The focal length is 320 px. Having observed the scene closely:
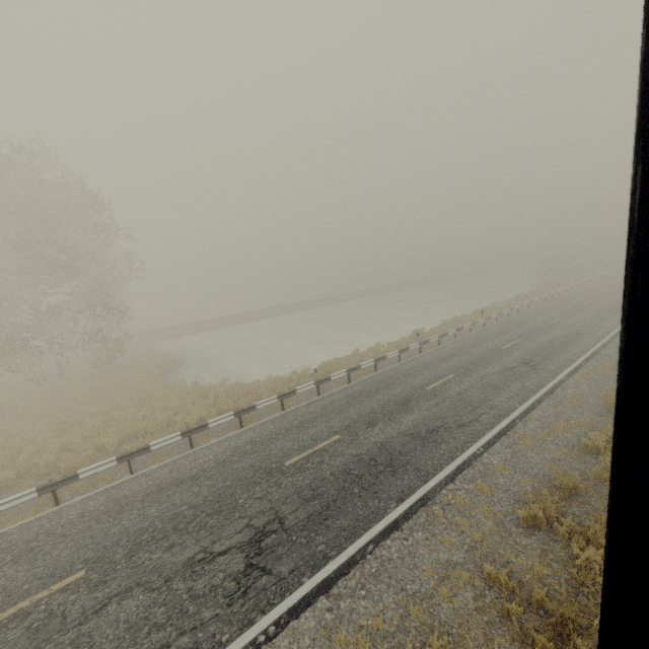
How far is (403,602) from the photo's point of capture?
19.6 ft

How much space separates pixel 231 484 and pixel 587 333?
72.4 ft

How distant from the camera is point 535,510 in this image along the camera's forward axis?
23.8 ft

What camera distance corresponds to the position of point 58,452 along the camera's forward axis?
13234mm

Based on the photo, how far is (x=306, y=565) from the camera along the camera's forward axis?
6.79m

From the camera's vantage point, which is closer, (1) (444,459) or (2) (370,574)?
(2) (370,574)

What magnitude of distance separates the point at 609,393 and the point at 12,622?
18.6 m

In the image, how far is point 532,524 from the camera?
7309 mm

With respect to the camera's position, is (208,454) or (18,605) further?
(208,454)

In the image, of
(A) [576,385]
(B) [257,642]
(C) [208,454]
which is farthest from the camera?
(A) [576,385]

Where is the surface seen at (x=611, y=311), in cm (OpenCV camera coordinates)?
(2168, -96, 2447)

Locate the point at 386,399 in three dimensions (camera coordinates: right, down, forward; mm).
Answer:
(2700, 3226, 14047)

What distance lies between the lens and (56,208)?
22125 millimetres

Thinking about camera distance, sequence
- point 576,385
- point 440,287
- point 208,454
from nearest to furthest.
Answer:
1. point 208,454
2. point 576,385
3. point 440,287

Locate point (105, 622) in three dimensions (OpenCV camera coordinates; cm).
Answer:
(-407, 554, 604)

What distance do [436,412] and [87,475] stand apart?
11969 mm

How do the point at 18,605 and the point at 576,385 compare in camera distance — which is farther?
the point at 576,385

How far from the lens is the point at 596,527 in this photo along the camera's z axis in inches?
250

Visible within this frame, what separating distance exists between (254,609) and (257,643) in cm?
53

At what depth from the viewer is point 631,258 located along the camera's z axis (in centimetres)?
46

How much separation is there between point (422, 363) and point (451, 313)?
19.5 m
